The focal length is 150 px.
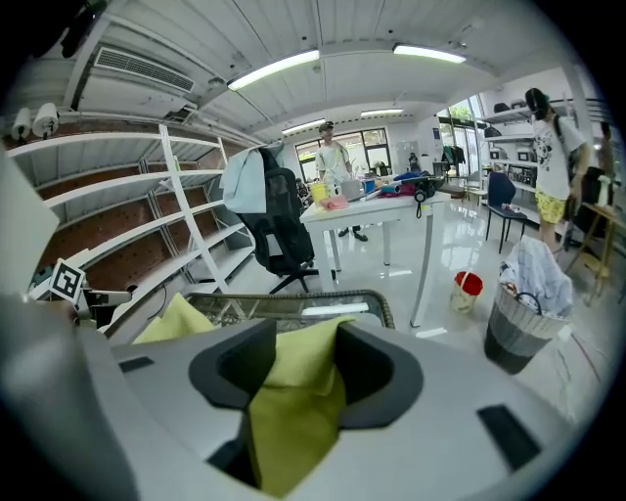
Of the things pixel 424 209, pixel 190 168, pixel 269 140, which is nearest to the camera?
pixel 424 209

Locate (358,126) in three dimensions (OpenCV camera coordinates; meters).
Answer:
(1.720, -3.968, 3.756)

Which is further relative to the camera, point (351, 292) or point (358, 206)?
point (358, 206)

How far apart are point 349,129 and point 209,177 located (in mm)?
4469

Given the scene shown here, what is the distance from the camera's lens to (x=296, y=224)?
37.22 inches

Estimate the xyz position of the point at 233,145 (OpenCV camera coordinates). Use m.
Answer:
(-1.788, -2.646, 3.035)

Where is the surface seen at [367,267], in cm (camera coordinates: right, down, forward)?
(62.2, 16.9, 139.9)

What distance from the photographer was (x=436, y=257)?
517mm

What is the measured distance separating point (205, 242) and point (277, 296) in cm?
180.4

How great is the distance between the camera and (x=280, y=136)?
13.773 feet

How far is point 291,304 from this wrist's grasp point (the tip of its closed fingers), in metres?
0.208

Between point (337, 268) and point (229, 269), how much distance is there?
1.341m

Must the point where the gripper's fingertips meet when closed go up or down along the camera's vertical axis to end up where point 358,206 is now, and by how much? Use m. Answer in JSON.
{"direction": "up", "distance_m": 0.212}

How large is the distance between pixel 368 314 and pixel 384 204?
408 millimetres

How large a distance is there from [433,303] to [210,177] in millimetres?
2863

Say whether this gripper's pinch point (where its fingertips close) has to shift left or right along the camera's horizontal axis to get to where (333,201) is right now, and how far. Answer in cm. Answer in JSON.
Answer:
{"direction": "right", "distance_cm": 11.5}

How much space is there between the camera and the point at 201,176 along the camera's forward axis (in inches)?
60.56

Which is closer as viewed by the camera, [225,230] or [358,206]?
[358,206]

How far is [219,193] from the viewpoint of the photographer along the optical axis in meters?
2.118

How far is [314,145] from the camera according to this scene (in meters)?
4.221

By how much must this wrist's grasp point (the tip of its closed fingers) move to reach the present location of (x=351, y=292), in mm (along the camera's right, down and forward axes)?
(101, 30, 176)

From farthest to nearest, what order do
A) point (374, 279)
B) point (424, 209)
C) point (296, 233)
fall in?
point (374, 279) → point (296, 233) → point (424, 209)

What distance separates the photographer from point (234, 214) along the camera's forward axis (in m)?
2.270

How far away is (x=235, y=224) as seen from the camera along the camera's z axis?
7.652ft

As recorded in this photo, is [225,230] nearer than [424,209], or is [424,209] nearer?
[424,209]

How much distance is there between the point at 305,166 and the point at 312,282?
4.424 metres

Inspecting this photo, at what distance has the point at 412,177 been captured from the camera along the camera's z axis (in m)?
0.464
